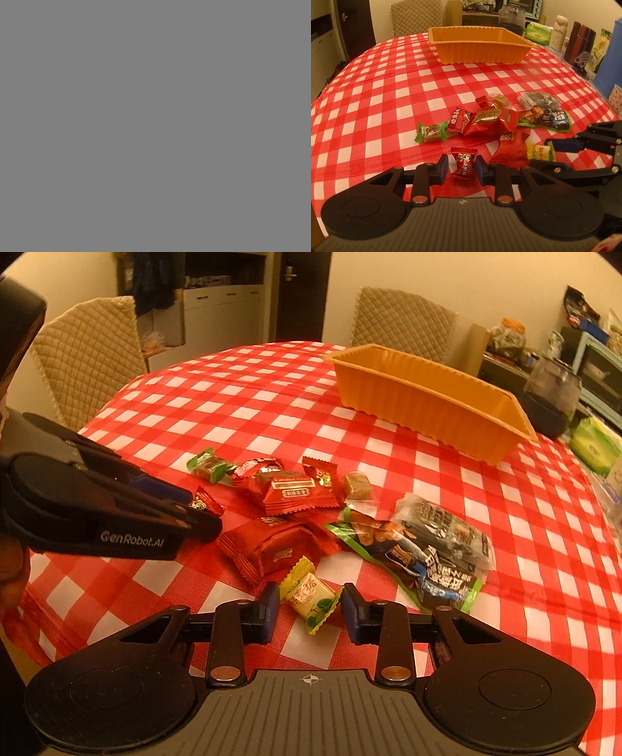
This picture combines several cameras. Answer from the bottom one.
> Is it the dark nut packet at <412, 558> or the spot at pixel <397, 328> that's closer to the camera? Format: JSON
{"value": "dark nut packet at <412, 558>"}
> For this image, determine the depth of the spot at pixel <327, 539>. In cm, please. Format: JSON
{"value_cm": 18.8}
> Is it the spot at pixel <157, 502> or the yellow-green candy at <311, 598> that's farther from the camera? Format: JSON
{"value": "yellow-green candy at <311, 598>"}
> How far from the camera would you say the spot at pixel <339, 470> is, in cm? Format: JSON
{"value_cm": 26.5}
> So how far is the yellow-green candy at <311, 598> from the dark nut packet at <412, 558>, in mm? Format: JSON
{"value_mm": 69}
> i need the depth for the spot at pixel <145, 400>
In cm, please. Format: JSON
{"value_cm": 35.7}
